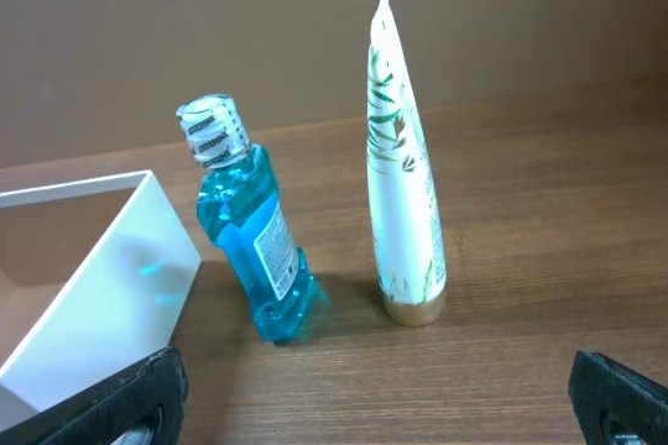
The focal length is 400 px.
**Which direction, left or right from the camera's perspective, does the white bottle located at <401, 192> travel if someone pushes it directly away from the blue bottle located at <239, 210>?
A: right B: left**
A

**Would a person facing the camera see the white bottle located at <401, 192> to the left of the blue bottle located at <239, 210>?
A: yes B: no**
A

